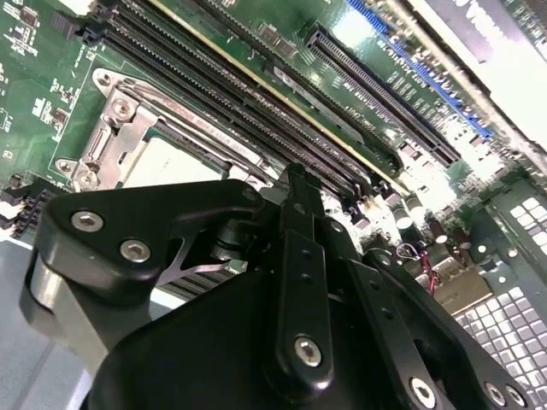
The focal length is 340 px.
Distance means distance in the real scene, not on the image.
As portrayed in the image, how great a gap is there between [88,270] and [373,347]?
62 millimetres

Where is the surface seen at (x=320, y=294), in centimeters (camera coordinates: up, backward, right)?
(-2.2, -8.1, 1.2)

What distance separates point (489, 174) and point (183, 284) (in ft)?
0.63

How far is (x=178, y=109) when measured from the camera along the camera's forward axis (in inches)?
5.94

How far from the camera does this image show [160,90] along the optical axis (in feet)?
0.48

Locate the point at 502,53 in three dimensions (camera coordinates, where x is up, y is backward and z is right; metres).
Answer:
(0.032, -0.071, 0.049)

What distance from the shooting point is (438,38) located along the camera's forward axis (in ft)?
0.23

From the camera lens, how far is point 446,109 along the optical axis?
0.15 m

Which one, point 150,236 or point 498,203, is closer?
point 150,236

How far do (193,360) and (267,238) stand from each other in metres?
0.06

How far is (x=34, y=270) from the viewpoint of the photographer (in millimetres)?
74

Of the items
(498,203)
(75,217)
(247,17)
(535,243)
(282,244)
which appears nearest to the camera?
(75,217)

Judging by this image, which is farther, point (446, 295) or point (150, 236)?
point (446, 295)

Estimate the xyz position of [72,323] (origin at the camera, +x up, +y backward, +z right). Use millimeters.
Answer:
(-25, -70, -42)

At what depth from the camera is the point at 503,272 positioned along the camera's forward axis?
17.6 cm

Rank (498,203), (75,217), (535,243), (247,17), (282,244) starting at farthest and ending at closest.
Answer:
(498,203), (535,243), (247,17), (282,244), (75,217)

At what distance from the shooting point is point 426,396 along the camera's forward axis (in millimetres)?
64

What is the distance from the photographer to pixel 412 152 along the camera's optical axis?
163 millimetres

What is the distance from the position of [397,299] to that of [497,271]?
0.354ft

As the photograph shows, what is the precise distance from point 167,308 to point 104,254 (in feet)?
0.59

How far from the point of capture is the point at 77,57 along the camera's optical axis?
0.458ft

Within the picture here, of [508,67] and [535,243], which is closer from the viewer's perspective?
[508,67]
